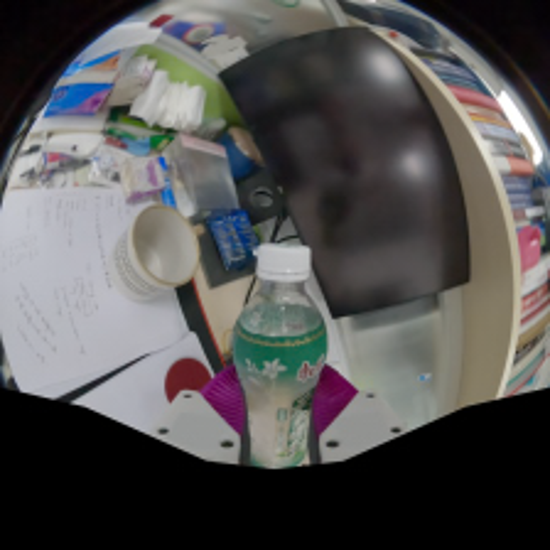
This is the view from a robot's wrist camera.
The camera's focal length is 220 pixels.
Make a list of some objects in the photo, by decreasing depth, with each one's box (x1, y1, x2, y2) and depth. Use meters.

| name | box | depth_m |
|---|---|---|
| blue snack packet | [206, 211, 258, 270] | 0.392 |
| black monitor | [221, 29, 469, 317] | 0.288 |
| white cup | [108, 206, 199, 302] | 0.251 |
| white paper sheet | [74, 334, 214, 435] | 0.173 |

